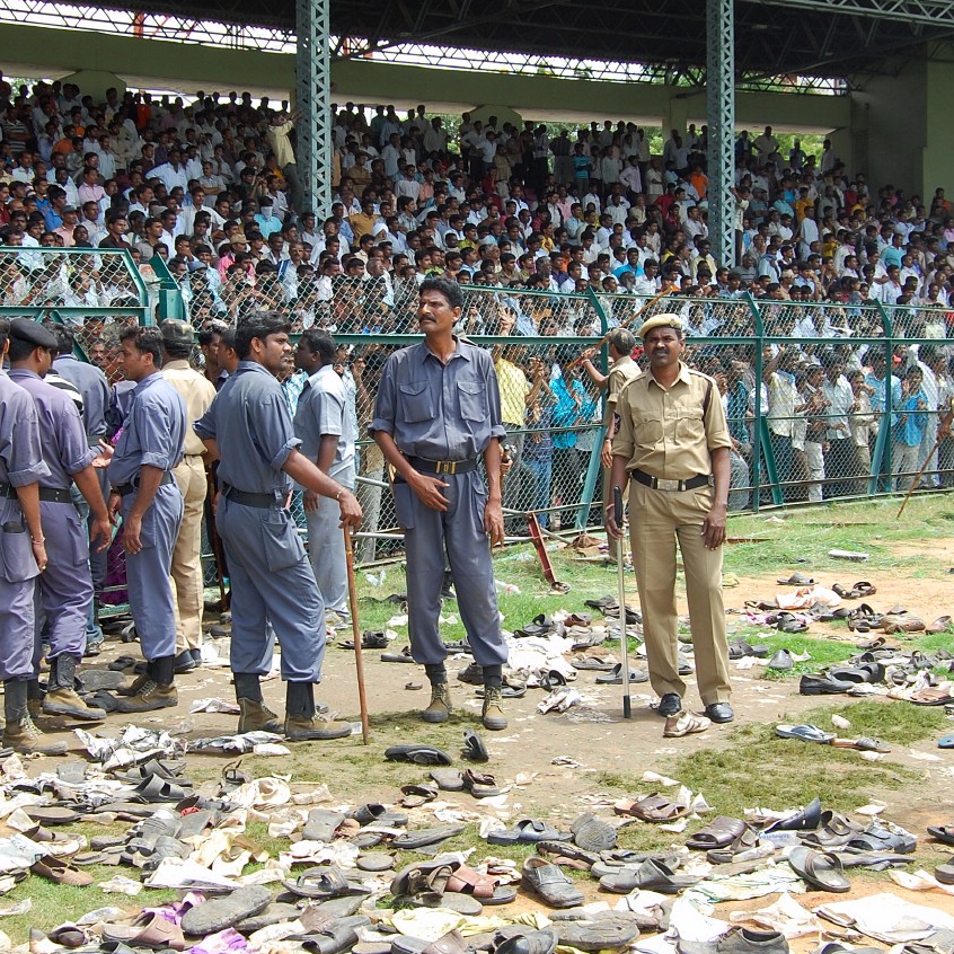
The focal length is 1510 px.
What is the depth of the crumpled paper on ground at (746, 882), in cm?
478.5
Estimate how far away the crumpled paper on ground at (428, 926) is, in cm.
444.5
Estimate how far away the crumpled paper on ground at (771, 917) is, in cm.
448.8
